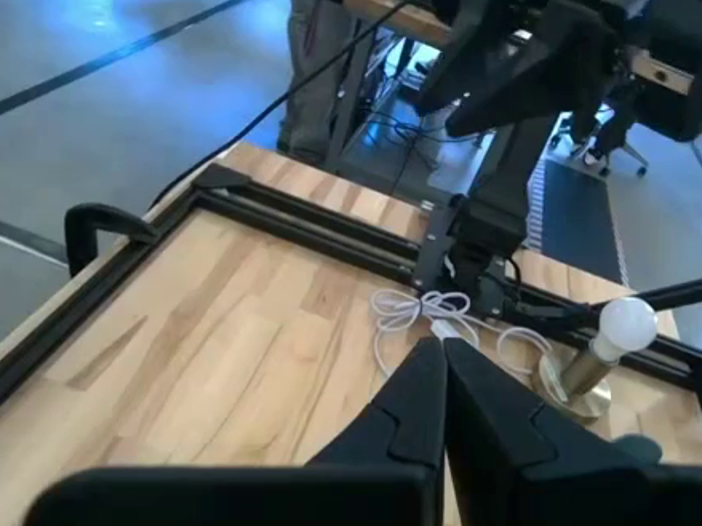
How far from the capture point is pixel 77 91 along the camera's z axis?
2526 mm

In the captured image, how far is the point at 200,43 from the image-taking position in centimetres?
324.1

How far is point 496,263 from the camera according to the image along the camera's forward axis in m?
0.690

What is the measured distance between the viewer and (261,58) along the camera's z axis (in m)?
3.324

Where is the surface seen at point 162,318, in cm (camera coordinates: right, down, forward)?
(-19.7, 6.0, 56.5)

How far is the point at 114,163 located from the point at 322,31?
3.332 feet

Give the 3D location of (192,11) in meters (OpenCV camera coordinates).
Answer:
(-1.032, -1.655, 3.541)

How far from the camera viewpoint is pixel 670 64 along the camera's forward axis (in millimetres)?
214

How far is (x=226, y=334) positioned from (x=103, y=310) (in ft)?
0.412

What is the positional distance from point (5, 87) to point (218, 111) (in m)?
0.894

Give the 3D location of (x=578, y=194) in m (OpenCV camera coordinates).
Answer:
(1.308, -0.395, 2.876)

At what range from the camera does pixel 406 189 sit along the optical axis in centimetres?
234.6

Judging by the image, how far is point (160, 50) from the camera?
3.059 m

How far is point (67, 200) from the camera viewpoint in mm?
1970

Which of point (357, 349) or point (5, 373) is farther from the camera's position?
point (357, 349)

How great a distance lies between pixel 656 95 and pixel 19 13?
3.555m

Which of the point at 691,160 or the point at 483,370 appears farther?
the point at 691,160

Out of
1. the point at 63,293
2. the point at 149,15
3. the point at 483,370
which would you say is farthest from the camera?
the point at 149,15

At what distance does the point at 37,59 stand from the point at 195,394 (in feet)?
9.093

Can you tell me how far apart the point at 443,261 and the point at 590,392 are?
0.800ft

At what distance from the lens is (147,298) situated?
58.0cm

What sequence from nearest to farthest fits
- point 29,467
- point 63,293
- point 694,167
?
point 29,467 → point 63,293 → point 694,167

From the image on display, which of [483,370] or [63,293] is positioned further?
[63,293]
